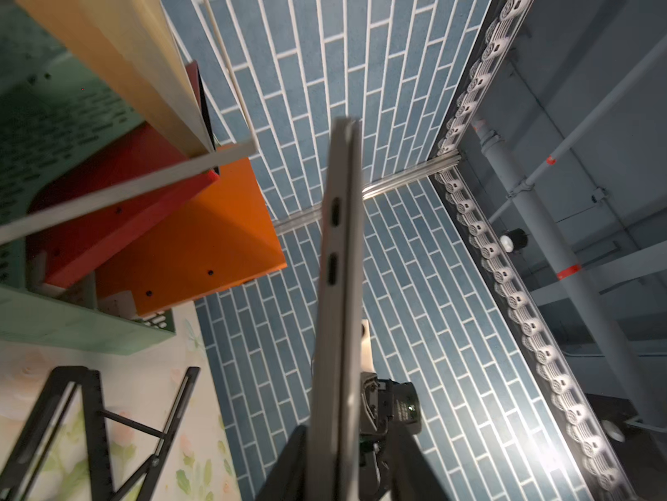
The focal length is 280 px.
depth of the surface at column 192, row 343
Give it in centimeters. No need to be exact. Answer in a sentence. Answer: The camera sees the surface at column 192, row 343 at a depth of 72 cm.
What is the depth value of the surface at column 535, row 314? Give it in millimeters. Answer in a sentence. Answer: The surface at column 535, row 314 has a depth from the camera of 774 mm.
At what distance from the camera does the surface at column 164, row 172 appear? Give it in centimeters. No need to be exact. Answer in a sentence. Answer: The depth of the surface at column 164, row 172 is 15 cm.
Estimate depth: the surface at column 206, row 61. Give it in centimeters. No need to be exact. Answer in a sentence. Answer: Seen from the camera, the surface at column 206, row 61 lies at a depth of 45 cm.
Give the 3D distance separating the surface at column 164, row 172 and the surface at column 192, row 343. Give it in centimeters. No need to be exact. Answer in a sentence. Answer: The surface at column 164, row 172 and the surface at column 192, row 343 sit about 69 cm from each other.
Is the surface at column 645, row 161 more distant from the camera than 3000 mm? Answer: No
